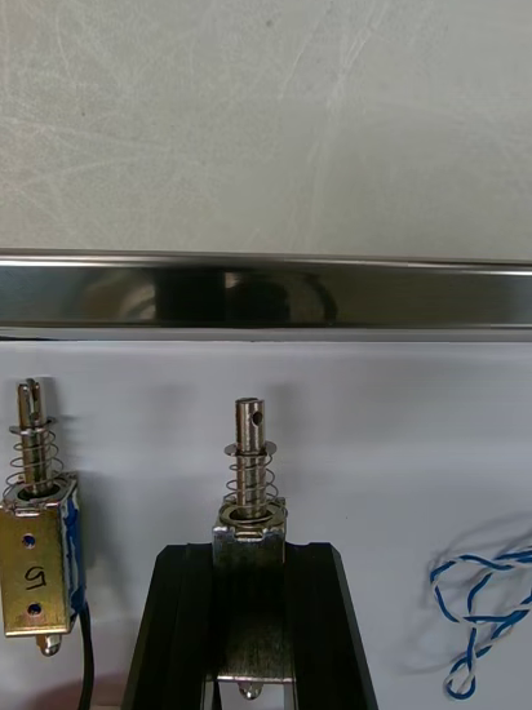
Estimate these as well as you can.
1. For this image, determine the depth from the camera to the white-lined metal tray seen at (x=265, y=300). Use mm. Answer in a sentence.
The white-lined metal tray seen at (x=265, y=300) is at a depth of 80 mm.
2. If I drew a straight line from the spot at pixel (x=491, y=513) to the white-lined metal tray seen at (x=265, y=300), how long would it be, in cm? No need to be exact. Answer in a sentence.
The white-lined metal tray seen at (x=265, y=300) lies at a distance from the spot at pixel (x=491, y=513) of about 10 cm.
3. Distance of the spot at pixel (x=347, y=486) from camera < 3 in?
no
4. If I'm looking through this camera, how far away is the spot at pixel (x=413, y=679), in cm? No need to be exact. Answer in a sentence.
From the lens, the spot at pixel (x=413, y=679) is about 15 cm away.
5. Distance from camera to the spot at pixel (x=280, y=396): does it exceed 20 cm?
no
